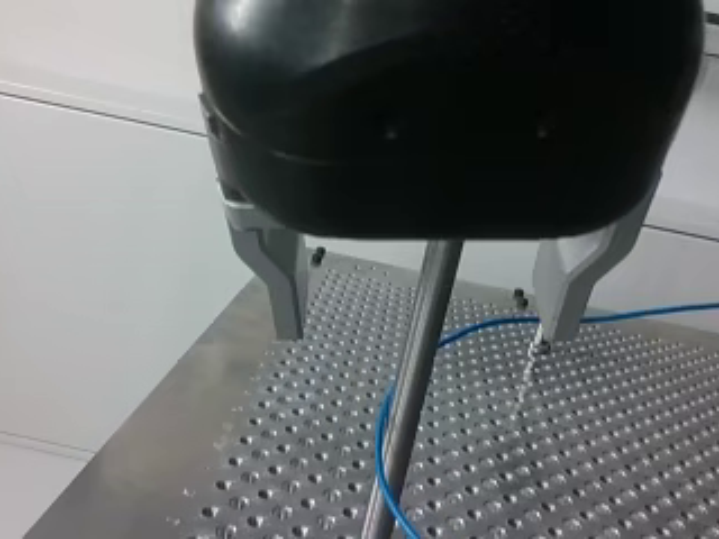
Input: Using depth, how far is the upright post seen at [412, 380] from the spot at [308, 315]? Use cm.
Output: 31.0 centimetres
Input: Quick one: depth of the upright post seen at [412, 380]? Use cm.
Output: 23.3 centimetres
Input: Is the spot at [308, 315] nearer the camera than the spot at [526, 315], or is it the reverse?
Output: the spot at [308, 315]
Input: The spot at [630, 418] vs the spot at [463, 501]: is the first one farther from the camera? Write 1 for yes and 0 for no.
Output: 1
